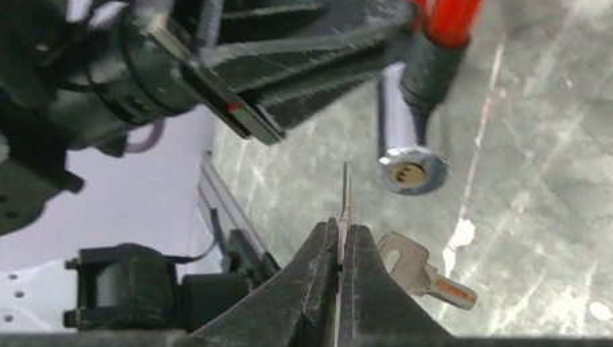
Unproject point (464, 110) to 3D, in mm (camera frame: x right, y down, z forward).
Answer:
(73, -29, 265)

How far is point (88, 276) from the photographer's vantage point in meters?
0.457

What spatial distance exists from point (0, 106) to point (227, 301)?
253 millimetres

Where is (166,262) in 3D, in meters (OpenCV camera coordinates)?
(-0.114, 0.073, 0.492)

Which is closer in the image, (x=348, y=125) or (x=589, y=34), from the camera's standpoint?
(x=589, y=34)

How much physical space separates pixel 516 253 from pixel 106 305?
317 mm

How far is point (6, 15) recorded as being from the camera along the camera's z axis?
0.254 m

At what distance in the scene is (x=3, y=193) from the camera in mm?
311

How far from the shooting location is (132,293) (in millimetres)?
450

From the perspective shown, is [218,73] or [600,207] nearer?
[600,207]

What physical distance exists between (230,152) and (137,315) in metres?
0.258

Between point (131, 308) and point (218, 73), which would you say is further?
point (131, 308)

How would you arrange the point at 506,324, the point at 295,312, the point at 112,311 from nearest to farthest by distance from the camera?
the point at 295,312, the point at 506,324, the point at 112,311

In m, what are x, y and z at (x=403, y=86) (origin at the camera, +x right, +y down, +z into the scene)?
(0.034, -0.030, 0.202)

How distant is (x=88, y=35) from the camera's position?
28.4 centimetres

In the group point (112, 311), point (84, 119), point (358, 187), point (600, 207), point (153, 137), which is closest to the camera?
point (600, 207)

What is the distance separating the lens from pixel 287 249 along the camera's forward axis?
1.577ft

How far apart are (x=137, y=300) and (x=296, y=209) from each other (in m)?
0.135

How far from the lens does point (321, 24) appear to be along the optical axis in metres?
0.231

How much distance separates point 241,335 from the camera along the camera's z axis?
7.8cm

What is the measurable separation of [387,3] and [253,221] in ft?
1.237

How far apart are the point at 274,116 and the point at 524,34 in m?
0.110

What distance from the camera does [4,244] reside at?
2.394ft
